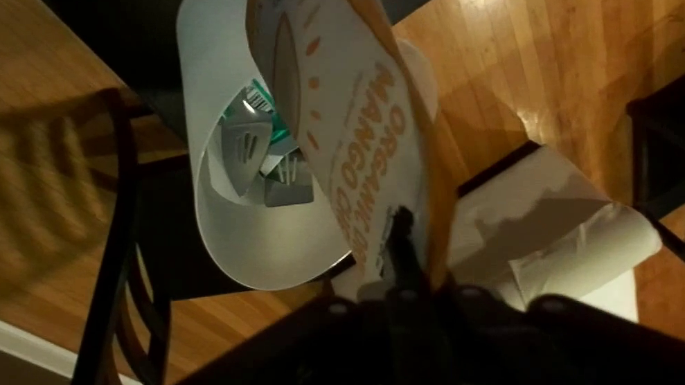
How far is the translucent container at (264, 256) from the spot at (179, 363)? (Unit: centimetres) About 192.6 cm
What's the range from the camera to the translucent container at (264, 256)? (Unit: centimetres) About 51.9 cm
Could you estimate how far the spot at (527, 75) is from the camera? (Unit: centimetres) About 205.3 cm
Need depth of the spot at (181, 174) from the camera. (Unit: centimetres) About 121.4 cm
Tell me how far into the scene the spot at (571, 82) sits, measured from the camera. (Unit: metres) About 2.161 m
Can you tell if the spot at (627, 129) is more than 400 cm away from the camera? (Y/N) N
